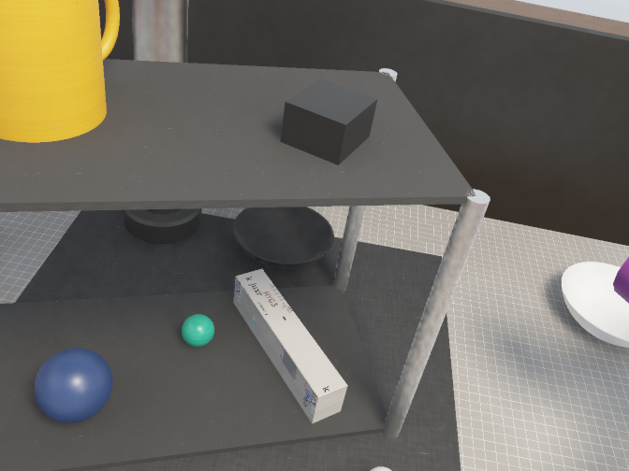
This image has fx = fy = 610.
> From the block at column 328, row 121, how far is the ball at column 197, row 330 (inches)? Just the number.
12.0
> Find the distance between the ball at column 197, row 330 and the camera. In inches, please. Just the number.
25.2
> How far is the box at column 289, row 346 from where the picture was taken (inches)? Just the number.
24.5
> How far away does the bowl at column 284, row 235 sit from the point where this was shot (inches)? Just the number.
32.9
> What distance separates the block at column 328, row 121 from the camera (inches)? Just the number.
16.9
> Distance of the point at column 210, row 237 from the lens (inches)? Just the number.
32.2
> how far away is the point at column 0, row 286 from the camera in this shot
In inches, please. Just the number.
27.5
